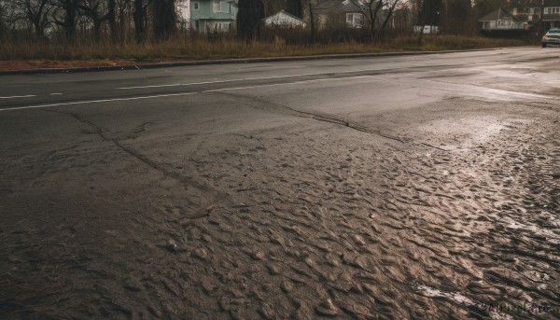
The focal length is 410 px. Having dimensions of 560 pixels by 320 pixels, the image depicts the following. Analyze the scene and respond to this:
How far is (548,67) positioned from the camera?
14.8 m

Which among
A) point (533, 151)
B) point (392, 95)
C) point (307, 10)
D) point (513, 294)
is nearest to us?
point (513, 294)

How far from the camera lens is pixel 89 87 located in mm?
8477

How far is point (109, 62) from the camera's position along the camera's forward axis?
13594mm

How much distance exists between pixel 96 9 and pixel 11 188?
3758 cm

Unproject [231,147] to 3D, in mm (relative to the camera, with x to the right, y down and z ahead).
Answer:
(-464, -117, 3934)

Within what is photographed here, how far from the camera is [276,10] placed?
217 feet

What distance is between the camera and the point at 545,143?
424 centimetres

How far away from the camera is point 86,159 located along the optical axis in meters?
3.55

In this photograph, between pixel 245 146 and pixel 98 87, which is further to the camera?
pixel 98 87

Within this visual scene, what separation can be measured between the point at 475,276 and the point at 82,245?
190 cm

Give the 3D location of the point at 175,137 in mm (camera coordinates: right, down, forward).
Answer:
(-1112, -237, 4320)

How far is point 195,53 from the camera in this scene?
683 inches

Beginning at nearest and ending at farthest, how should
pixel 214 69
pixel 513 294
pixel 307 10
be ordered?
pixel 513 294
pixel 214 69
pixel 307 10

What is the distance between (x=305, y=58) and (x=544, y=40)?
108ft

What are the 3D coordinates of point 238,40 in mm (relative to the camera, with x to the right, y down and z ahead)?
(-2038, -5862, 20016)

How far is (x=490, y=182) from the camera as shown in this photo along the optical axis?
3045 millimetres

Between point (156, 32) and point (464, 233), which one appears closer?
point (464, 233)

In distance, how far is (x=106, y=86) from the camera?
342 inches

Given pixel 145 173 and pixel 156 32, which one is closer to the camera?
pixel 145 173

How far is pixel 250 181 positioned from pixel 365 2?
28499mm

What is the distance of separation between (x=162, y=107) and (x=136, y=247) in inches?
172

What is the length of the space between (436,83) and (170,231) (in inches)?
342
